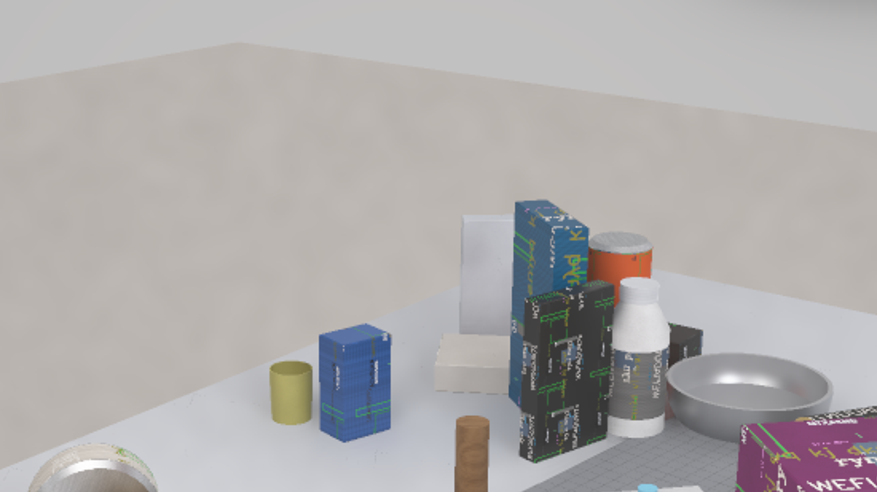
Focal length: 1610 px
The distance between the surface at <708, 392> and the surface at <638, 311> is 137mm.
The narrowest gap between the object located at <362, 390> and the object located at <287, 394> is 19mm.
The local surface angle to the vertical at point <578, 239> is 0 deg.
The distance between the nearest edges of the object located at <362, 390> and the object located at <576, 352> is 111mm.
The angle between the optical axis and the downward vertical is 74 deg.
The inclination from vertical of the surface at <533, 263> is 0 deg.
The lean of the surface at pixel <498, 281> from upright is 0 deg.
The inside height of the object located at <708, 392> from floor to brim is 24mm.
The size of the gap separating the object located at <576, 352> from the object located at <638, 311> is 6mm.
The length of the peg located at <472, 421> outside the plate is 69mm.
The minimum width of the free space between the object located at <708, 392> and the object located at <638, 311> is 6mm.
